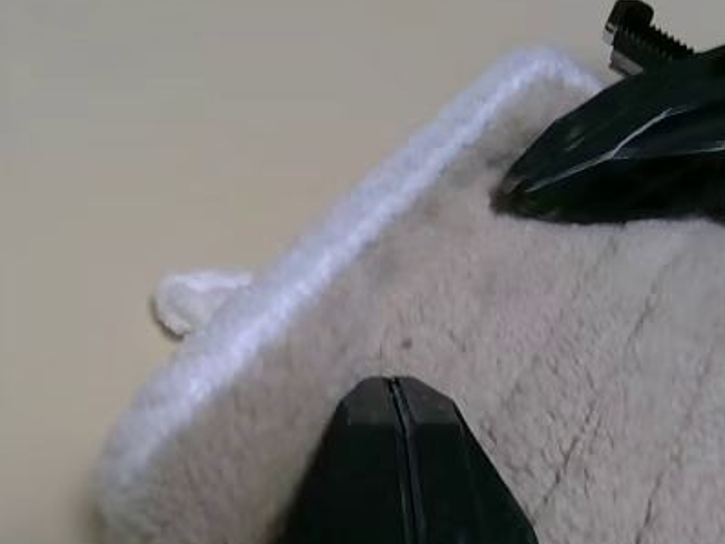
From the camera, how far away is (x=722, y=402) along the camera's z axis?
150mm

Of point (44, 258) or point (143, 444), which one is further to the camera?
point (44, 258)

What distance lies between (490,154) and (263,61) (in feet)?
0.289

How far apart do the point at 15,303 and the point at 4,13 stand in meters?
0.139

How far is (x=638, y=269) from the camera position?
194 millimetres

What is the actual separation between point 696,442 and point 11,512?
133 mm

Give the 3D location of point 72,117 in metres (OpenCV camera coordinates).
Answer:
(-0.088, -0.047, 0.218)

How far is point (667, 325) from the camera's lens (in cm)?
16.1

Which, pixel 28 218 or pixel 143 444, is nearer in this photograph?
pixel 143 444

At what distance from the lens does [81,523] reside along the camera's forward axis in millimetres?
131

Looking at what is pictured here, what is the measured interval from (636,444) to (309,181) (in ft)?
0.385

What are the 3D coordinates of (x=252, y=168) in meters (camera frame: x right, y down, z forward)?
(-0.033, -0.030, 0.214)

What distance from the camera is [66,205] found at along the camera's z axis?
19.1 cm

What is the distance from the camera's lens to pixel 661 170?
0.649 feet

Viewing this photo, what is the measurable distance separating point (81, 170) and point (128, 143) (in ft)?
0.060

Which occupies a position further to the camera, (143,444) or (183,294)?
(183,294)

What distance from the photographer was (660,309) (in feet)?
0.537

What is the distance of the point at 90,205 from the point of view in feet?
0.632

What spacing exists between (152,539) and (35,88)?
0.546 feet

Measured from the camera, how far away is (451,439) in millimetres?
102

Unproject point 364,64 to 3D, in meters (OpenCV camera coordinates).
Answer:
(0.000, -0.074, 0.267)
